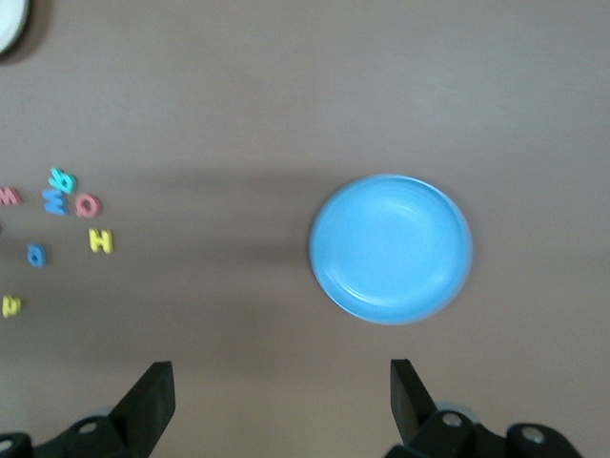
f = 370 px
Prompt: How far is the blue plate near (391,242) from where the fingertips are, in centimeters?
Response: The gap is 34.8 centimeters.

